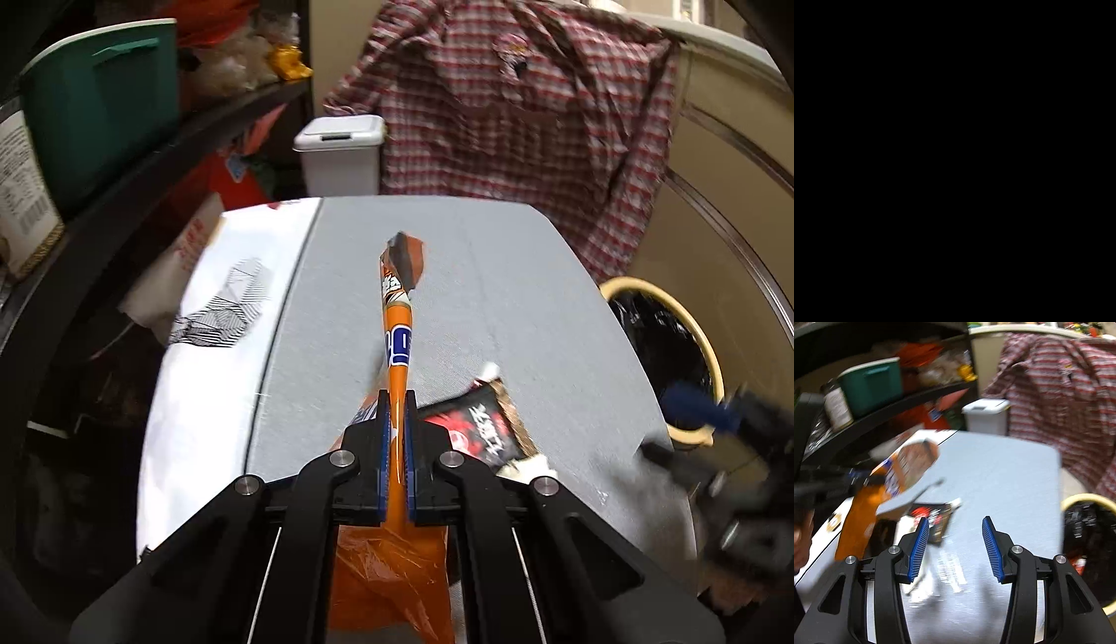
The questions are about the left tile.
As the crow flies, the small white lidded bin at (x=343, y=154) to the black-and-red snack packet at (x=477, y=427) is 59.1 centimetres.
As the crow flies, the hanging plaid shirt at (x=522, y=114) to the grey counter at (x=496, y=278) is 60.3 centimetres.
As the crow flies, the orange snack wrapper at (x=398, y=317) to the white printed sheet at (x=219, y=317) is 21.8 centimetres.
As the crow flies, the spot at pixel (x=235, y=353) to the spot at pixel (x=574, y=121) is 80.0 centimetres.
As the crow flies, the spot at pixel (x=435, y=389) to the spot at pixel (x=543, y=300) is 16.4 centimetres.
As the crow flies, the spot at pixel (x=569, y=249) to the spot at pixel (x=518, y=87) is 54.2 centimetres.
